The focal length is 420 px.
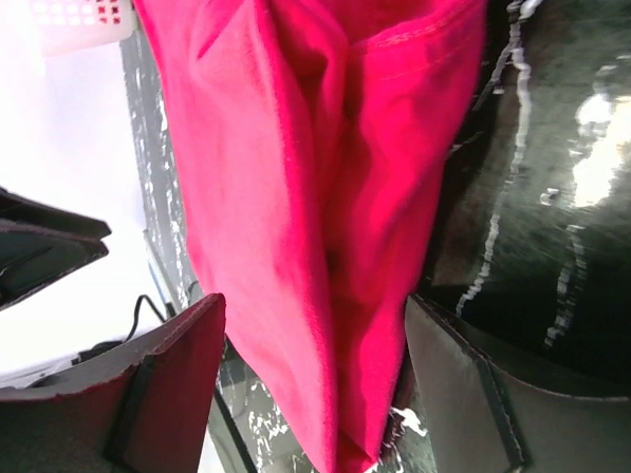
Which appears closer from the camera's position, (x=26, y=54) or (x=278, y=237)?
(x=278, y=237)

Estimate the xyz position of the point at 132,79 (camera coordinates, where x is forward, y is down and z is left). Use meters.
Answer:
(0.573, -0.216, 0.251)

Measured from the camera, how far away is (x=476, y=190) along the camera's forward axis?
0.12 meters

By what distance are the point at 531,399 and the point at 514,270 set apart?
0.185 ft

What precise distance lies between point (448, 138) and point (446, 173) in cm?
1.8

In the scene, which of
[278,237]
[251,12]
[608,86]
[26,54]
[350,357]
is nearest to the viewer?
[608,86]

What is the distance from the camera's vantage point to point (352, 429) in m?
0.19

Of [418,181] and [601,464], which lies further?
[418,181]

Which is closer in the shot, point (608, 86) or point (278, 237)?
point (608, 86)

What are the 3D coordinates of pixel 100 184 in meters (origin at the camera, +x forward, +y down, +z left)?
(0.753, -0.095, 0.389)

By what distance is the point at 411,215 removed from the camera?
0.13 m

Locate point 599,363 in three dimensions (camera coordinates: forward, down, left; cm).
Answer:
(9.6, 3.0, -6.8)

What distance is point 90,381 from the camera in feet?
0.24

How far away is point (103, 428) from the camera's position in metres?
0.07

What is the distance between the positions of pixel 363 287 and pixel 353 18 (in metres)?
0.08

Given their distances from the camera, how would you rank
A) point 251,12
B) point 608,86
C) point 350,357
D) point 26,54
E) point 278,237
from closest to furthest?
point 608,86 < point 251,12 < point 278,237 < point 350,357 < point 26,54

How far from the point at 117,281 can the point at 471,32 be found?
915mm

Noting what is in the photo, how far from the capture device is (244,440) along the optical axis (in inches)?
17.55

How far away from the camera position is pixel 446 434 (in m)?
0.10

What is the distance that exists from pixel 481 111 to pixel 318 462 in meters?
0.17

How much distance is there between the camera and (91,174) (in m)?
0.74

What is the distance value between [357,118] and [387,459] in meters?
0.16

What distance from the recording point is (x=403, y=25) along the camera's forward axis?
3.72 inches
